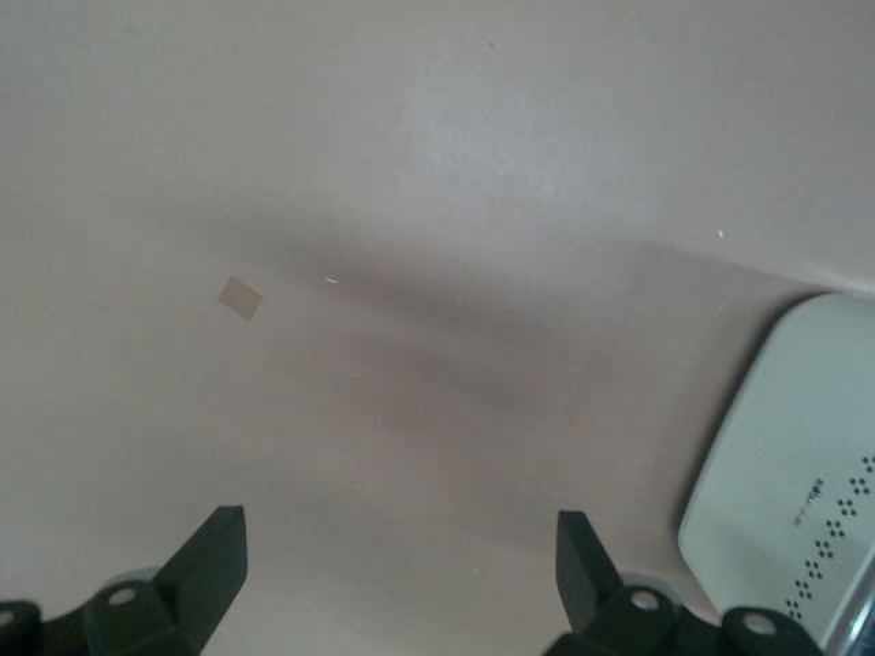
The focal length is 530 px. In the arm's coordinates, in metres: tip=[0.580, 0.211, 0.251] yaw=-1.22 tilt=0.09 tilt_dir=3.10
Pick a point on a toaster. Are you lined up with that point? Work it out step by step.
Toaster: at (793, 506)
Where the gripper would land: (435, 341)
Gap right in the image ≈ 0.217 m
Gap up in the image ≈ -0.076 m
Image right, in the arm's axes = (cos(yaw), sin(yaw)) = (cos(-1.22), sin(-1.22)) = (0.344, -0.939)
Image up, in the arm's axes = (-sin(yaw), cos(yaw)) = (0.939, 0.344)
Move = gap right · image right + gap up · image up = 0.217 · (0.344, -0.939) + (-0.076) · (0.939, 0.344) = (0.003, -0.230) m
New position = tip + move = (0.580, 0.211) + (0.003, -0.230) = (0.583, -0.019) m
Distance to move = √(0.003² + (-0.230)²) = 0.230 m
Lined up (within 0.02 m)? 0.230 ≥ 0.02, so no
